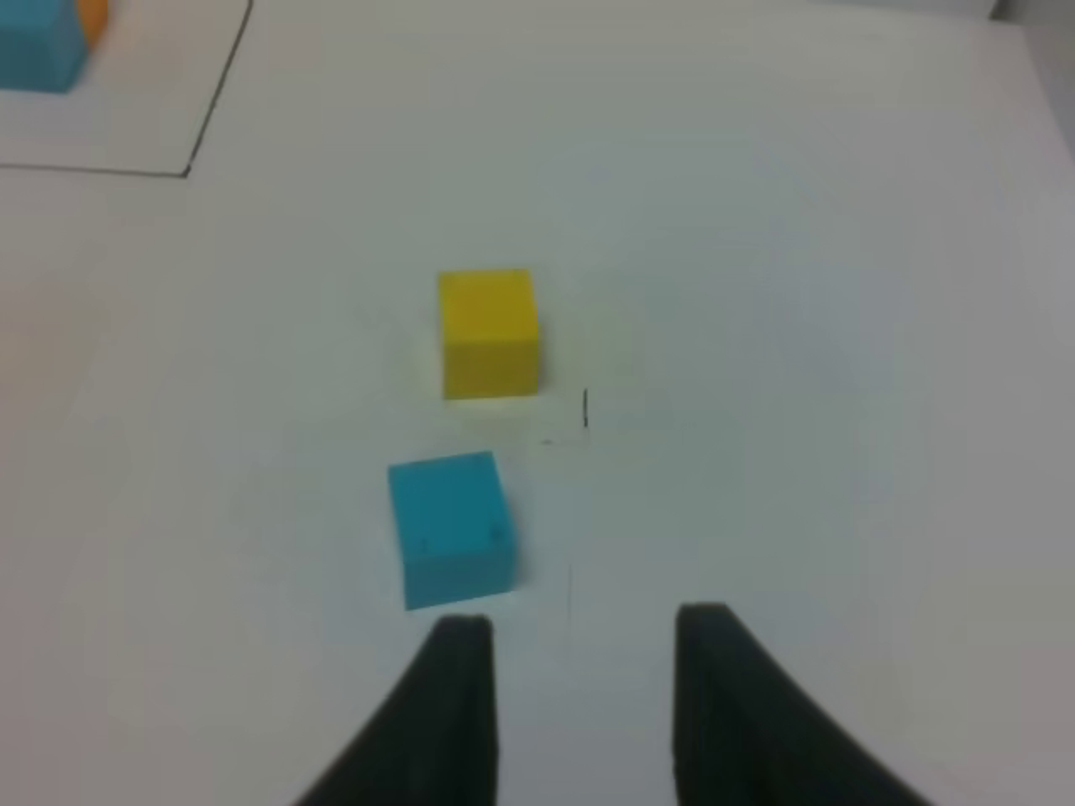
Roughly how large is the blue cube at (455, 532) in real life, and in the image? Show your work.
Actual span ≈ 5.3 cm
Edges: (445, 456), (465, 599)
Apparent span = √((465 - 445)² + (599 - 456)²) = 144 px
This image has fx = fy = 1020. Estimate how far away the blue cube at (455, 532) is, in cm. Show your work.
Distance from the camera = focal length × actual span / apparent span = 1020 × 5.3 / 144 = 37.5 cm
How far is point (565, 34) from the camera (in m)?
0.633
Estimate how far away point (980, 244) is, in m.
0.545
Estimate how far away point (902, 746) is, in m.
0.365
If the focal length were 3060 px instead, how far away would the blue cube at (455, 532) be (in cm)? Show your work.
Distance from the camera = focal length × actual span / apparent span = 3060 × 5.3 / 144 = 112.6 cm
